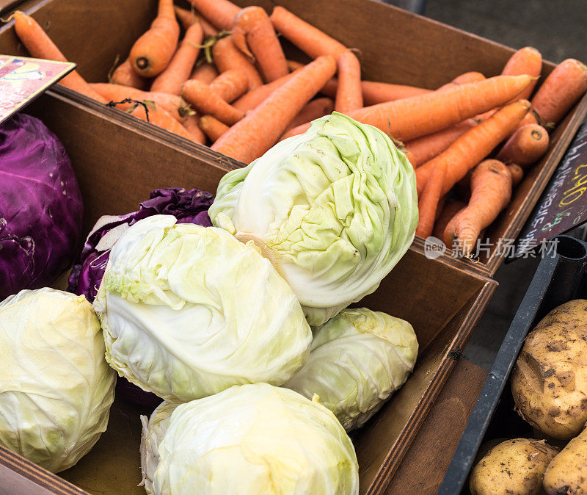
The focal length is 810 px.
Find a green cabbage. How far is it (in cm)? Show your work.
Pixel: (197, 312)
Edge pixels: (104, 275), (308, 353)
Span in the image = sqrt((308 - 104)^2 + (353 - 275)^2) = 218 px
Physical span: about 16.6 cm
Distance from the camera = focal length * physical span / span in the image = 810 * 16.6 / 218 = 61.7 cm
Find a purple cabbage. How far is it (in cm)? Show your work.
Pixel: (119, 224)
Edge pixels: (69, 278), (205, 192)
Span in the image = sqrt((205 - 69)^2 + (278 - 192)^2) = 161 px
Physical span: about 15.3 cm
Distance from the camera = focal length * physical span / span in the image = 810 * 15.3 / 161 = 77.0 cm
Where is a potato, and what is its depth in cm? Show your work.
Pixel: (512, 468)
Edge pixels: (469, 485), (558, 450)
Span in the image = sqrt((558 - 469)^2 + (485 - 450)^2) = 96 px
Physical span: about 7.2 cm
Distance from the camera = focal length * physical span / span in the image = 810 * 7.2 / 96 = 60.8 cm
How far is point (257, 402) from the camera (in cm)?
59.1
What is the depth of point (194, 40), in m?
1.156
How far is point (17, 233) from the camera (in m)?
0.754
